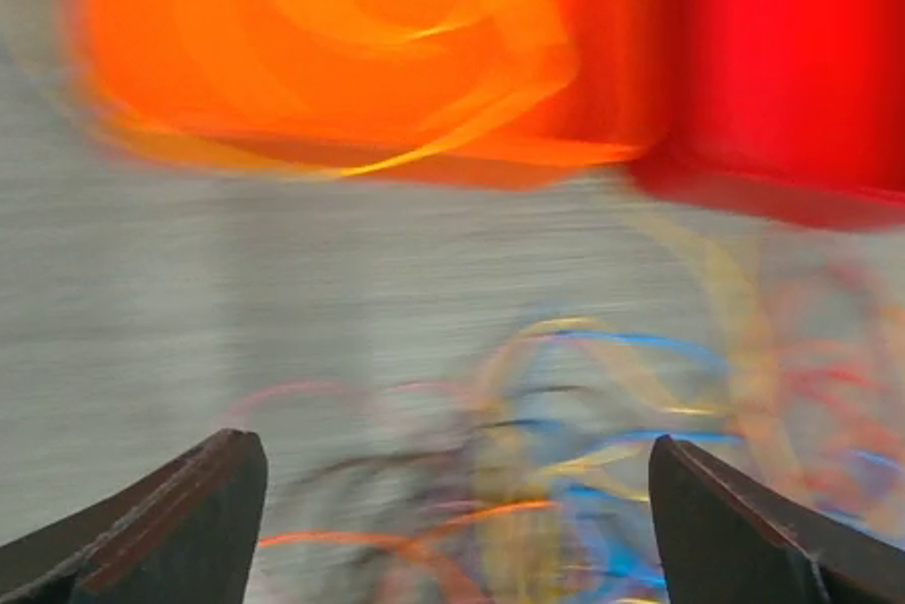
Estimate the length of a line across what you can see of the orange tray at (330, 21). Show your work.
Actual size ≈ 21.6 cm
Opposite edges: (69, 28), (659, 28)
Size in the image = 659 − 69 = 590 px
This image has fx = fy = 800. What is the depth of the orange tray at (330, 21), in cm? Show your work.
Depth = focal length × actual size ÷ size in the image = 800 × 21.6 ÷ 590 = 29.3 cm
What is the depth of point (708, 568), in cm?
11.4
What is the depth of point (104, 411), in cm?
25.7
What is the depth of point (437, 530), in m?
0.301
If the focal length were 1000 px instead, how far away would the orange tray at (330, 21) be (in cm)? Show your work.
Depth = focal length × actual size ÷ size in the image = 1000 × 21.6 ÷ 590 = 36.6 cm
